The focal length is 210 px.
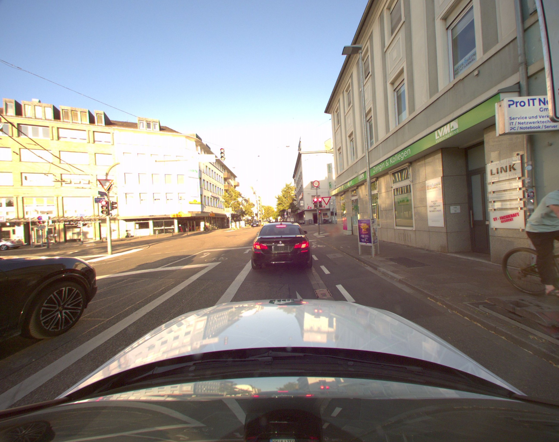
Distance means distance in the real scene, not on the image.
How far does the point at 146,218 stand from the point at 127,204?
3.25 m

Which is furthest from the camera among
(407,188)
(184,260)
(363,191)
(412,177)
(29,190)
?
(29,190)

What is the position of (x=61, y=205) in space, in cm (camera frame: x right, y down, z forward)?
(-3045, -199, 2874)

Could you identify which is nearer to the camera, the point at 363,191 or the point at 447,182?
the point at 447,182

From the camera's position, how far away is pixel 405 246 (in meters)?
8.46

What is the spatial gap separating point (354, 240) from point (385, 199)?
2839 mm

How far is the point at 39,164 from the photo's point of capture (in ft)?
91.5

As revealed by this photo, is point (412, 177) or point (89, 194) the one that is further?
point (89, 194)

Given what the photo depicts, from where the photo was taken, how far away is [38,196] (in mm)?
27809

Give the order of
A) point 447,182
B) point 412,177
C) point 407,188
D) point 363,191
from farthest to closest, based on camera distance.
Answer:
point 363,191 > point 407,188 > point 412,177 > point 447,182

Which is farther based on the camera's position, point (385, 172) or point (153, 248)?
point (153, 248)

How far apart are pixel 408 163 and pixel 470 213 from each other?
8.79ft

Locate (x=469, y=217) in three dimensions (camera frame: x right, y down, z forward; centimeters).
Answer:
(574, -9, 644)

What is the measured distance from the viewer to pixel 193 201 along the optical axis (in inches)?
1411

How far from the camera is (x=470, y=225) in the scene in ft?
21.1

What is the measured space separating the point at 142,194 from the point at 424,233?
37264mm

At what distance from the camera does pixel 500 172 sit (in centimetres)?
479

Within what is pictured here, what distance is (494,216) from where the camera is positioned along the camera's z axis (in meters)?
5.00

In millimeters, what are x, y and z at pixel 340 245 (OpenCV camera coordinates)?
(2822, 1233, 10343)

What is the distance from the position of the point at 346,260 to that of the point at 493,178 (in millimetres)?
4214

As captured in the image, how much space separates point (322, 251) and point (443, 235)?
4.46 m

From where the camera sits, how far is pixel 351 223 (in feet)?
50.0

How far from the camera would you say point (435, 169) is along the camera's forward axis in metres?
6.79
